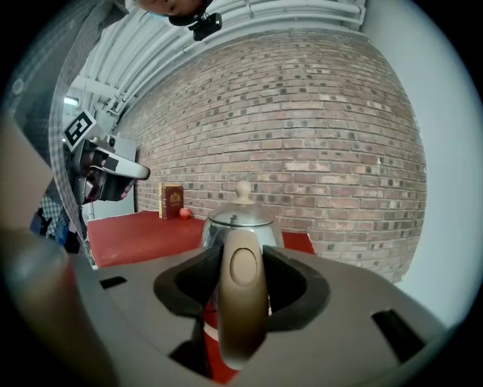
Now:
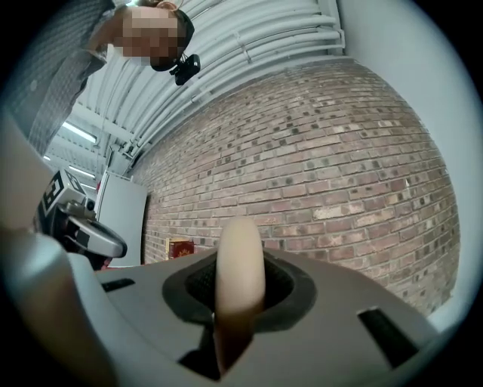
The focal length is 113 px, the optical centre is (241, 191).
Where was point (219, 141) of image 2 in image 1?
[209, 93]
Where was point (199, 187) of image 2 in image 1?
[188, 137]
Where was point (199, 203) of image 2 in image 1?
[188, 152]
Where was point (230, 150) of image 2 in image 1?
[219, 103]
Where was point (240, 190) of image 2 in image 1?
[225, 140]
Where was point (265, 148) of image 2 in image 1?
[252, 103]
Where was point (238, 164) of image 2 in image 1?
[225, 116]
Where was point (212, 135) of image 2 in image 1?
[202, 87]
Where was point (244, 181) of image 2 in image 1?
[229, 132]
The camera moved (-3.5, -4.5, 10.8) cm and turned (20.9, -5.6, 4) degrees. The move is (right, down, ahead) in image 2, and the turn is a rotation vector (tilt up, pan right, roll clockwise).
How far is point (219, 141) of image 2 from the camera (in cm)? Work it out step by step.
Match in image 1: (209, 93)
Lens distortion: too large to triangulate
Depth: about 84.0 cm
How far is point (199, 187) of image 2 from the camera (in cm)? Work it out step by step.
Match in image 1: (188, 137)
Lens distortion: too large to triangulate
Depth: about 80.1 cm
